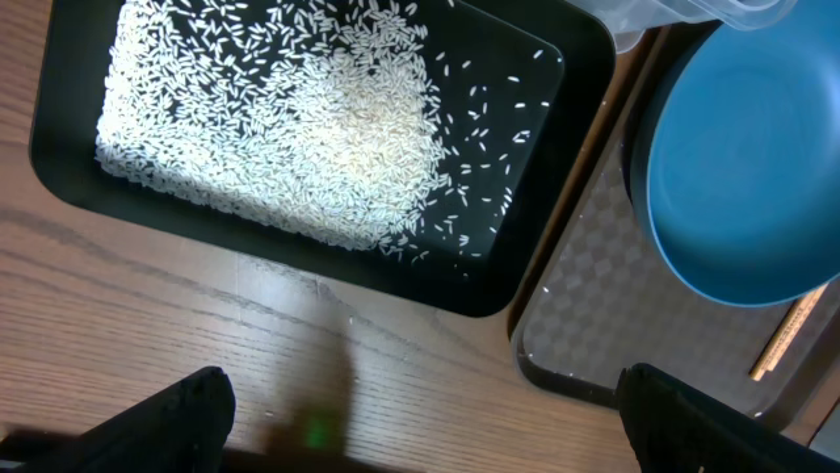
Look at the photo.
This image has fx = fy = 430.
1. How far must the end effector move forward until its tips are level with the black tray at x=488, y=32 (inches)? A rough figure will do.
Estimated 9 inches.
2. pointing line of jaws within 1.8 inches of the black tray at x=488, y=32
no
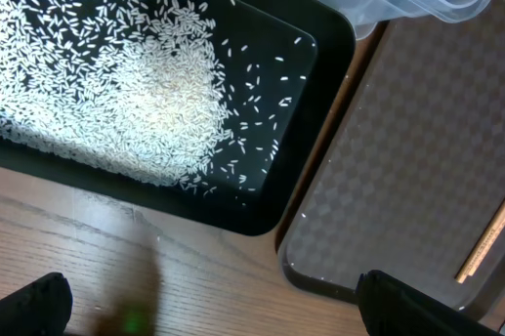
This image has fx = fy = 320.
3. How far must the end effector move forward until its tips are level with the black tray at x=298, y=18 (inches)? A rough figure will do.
Estimated 8 inches.
